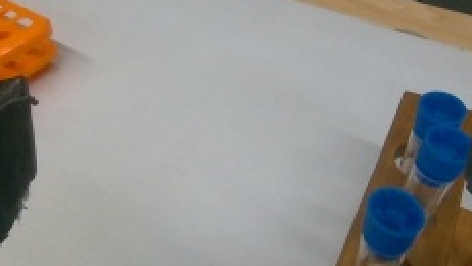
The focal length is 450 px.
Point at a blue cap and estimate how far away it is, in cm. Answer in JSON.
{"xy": [395, 211], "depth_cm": 13.2}
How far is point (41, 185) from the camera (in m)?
0.299
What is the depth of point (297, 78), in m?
0.370
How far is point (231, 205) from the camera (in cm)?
27.9
